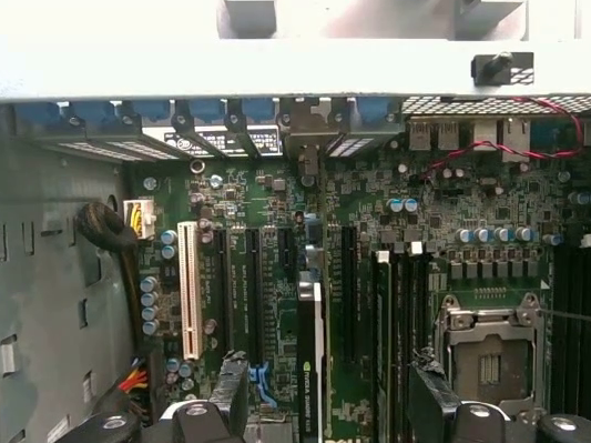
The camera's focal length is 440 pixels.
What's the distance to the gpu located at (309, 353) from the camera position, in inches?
8.4
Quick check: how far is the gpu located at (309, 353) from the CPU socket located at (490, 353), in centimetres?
14.7
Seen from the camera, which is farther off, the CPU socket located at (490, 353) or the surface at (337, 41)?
CPU socket located at (490, 353)
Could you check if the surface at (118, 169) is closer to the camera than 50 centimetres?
yep
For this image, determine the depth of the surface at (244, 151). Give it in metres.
0.267
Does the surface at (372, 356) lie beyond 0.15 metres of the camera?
yep
